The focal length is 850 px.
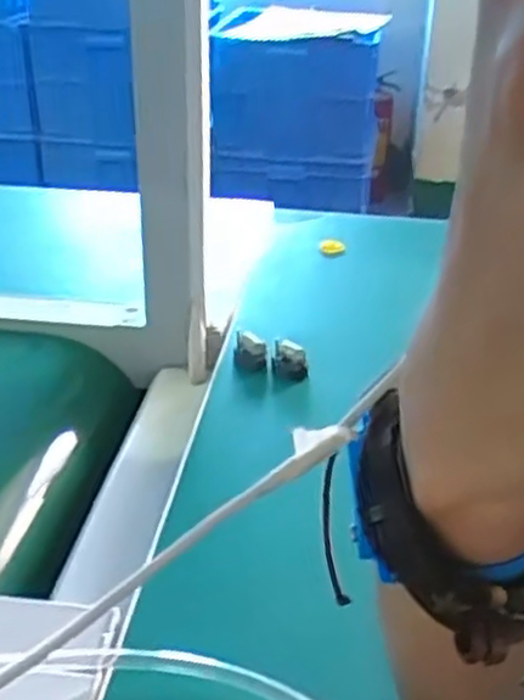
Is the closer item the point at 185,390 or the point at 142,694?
the point at 142,694

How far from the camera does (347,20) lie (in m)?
2.18

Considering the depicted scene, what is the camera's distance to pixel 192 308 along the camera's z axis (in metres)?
0.67

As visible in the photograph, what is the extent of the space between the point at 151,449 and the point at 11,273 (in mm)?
494

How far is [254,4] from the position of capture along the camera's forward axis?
95.30 inches

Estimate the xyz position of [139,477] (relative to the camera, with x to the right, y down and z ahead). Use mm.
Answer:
(-83, 86, 574)

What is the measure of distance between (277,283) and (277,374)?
176mm

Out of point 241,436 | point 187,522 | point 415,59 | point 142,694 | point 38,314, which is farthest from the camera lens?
point 415,59

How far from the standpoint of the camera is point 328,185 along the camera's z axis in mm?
2423

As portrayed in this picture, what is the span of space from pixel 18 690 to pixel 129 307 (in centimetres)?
38.6

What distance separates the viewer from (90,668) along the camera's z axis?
0.39m

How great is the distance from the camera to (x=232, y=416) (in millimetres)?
584

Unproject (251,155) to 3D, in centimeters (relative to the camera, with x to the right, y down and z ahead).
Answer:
(-2.8, -50.6, 221.0)

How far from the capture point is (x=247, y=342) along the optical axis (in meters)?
0.64

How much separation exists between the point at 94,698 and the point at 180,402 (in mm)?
295

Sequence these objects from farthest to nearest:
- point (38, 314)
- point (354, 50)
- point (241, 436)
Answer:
point (354, 50) > point (38, 314) > point (241, 436)

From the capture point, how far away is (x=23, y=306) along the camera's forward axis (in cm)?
71.5

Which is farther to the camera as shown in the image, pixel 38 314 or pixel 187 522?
pixel 38 314

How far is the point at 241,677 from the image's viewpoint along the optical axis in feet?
1.27

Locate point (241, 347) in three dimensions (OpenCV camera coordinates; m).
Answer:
(-0.016, -0.002, 0.646)

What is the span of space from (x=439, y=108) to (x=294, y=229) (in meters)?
1.94

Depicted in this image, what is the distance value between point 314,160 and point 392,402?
2.18 meters

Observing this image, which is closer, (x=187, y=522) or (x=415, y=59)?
(x=187, y=522)
